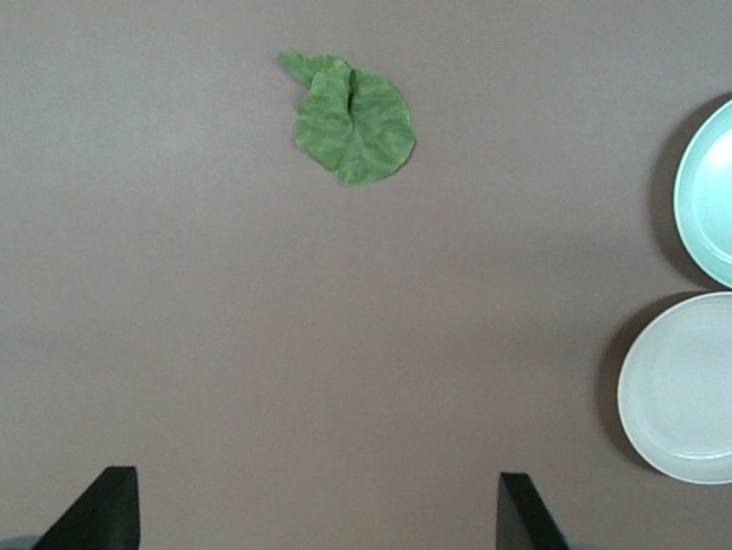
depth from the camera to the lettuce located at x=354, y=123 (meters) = 0.58
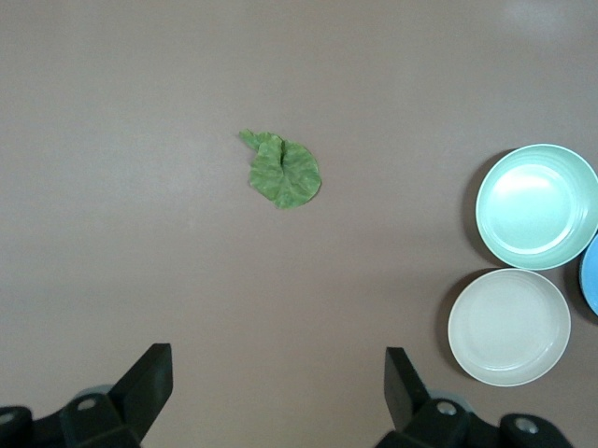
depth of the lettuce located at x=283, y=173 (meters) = 0.58
